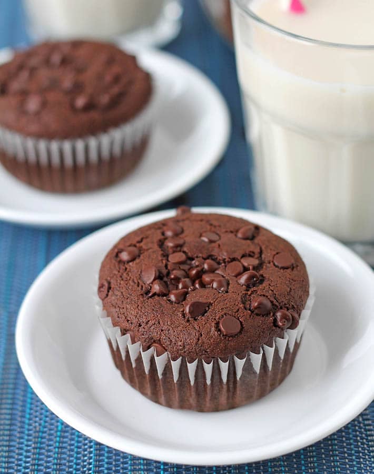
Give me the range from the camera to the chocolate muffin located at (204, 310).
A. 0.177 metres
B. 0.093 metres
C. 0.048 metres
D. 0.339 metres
D
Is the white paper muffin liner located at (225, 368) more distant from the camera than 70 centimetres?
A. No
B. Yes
A
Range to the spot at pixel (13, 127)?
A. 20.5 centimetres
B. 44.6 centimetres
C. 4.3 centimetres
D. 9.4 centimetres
B
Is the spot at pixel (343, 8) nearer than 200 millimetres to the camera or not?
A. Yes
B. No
B
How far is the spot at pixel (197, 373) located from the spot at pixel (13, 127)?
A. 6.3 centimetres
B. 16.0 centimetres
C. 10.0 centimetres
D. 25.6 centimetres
B
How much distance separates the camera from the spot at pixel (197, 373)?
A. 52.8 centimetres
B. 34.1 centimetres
B
